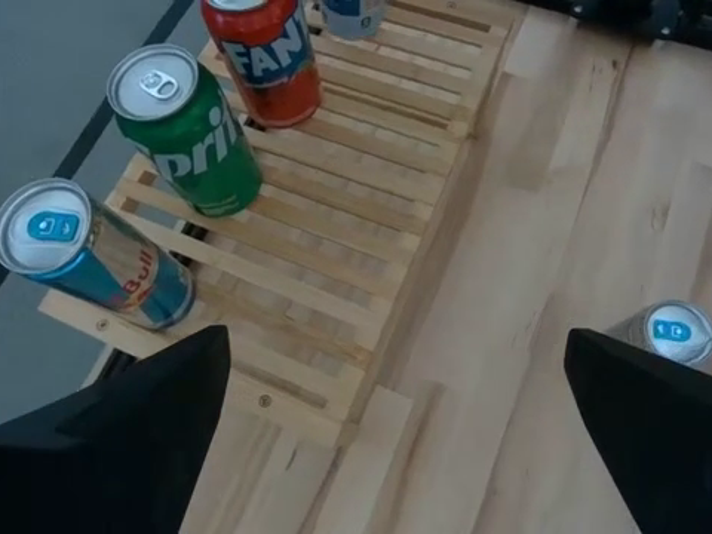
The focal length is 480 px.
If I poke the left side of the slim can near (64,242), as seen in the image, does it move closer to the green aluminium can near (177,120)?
yes

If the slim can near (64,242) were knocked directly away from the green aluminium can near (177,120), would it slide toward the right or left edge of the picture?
left

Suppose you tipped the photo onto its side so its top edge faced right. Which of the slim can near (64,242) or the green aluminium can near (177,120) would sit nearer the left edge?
the slim can

